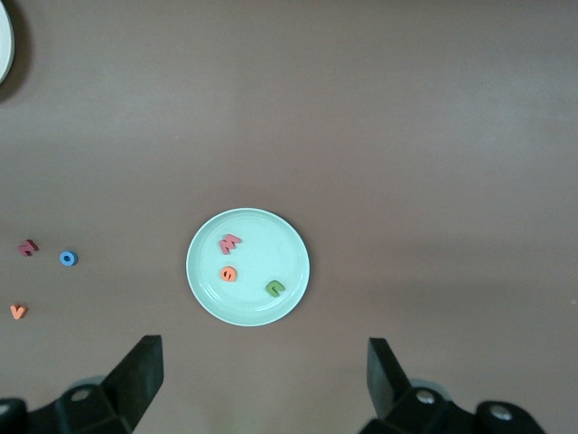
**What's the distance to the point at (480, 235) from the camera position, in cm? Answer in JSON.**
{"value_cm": 56.9}

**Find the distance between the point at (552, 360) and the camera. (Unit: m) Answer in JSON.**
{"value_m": 0.602}

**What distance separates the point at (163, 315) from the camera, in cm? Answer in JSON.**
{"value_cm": 60.9}

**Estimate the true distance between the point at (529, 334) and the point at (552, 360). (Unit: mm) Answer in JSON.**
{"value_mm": 64}

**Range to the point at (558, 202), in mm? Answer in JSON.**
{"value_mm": 556}

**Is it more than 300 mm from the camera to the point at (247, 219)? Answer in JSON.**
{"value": true}

